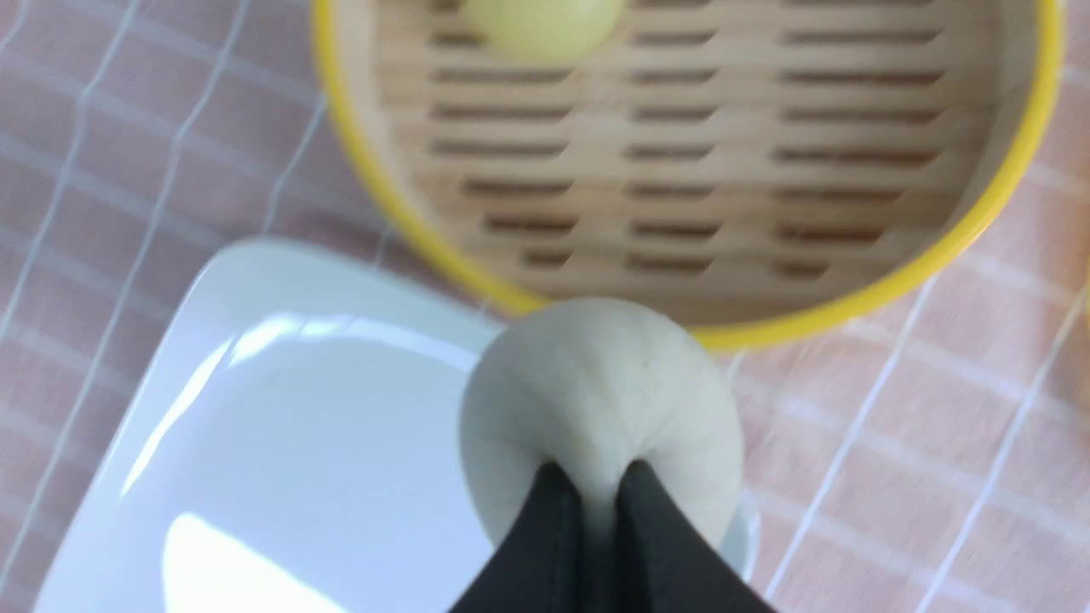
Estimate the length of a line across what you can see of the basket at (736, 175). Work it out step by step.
Actual span ≈ 19.8 cm
Edge pixels: (360, 174), (1021, 174)
Apparent span = 1021 - 360 = 661 px
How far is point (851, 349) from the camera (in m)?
0.277
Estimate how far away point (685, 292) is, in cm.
26.3
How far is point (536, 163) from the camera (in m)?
0.273
